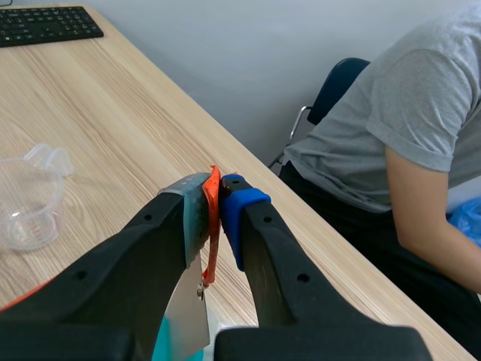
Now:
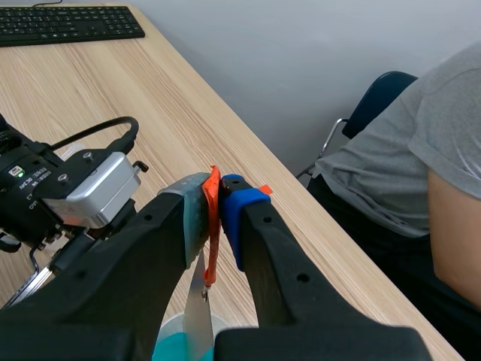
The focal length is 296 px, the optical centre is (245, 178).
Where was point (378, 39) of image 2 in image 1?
[333, 28]
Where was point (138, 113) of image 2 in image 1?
[103, 112]
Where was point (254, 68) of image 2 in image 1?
[217, 63]
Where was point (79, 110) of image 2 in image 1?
[41, 112]
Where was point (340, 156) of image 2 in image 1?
[307, 141]
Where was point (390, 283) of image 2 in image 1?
[357, 253]
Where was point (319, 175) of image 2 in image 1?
[289, 162]
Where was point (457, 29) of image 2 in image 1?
[403, 16]
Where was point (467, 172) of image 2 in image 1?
[418, 145]
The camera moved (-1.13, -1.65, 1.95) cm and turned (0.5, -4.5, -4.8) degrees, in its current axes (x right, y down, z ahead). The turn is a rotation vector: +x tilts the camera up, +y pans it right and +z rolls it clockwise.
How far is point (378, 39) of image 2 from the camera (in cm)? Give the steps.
Match in image 1: (333, 28)
Lens distortion: small
Corrected for the turn = (333, 28) rotated by (-0.5, 4.5, 4.8) degrees = (371, 36)
Shift in x = 371 - 378 = -7 px, too small to triangulate
Estimated depth ~ 78.0 cm
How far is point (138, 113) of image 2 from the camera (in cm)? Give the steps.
Match in image 1: (103, 112)
Lens distortion: small
Corrected for the turn = (103, 112) rotated by (-0.5, 4.5, 4.8) degrees = (136, 107)
Shift in y = 107 - 113 = -6 px, too small to triangulate
Estimated depth ~ 54.4 cm
